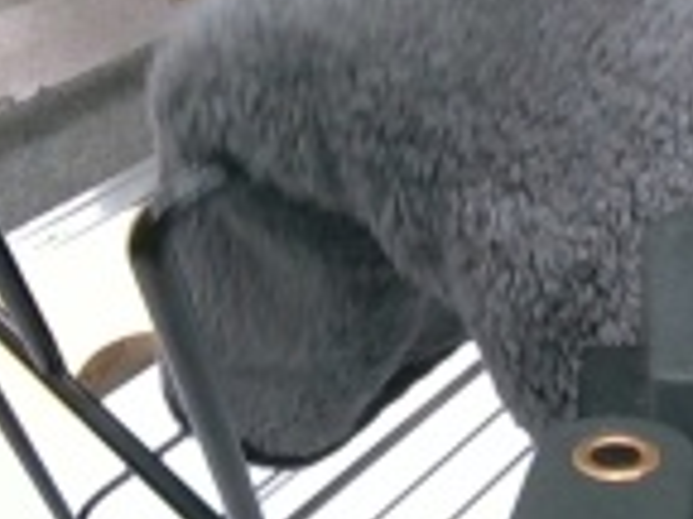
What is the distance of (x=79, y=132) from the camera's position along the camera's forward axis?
1.505m

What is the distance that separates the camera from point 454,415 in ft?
1.313

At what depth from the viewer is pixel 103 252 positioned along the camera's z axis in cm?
49.1

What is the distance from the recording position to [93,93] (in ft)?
5.125

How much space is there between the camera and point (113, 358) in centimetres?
44.2

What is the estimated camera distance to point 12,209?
1410 mm

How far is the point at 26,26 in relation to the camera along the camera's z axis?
1.671 meters

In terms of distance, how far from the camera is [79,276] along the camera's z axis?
483mm

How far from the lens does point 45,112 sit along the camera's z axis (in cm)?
153.2
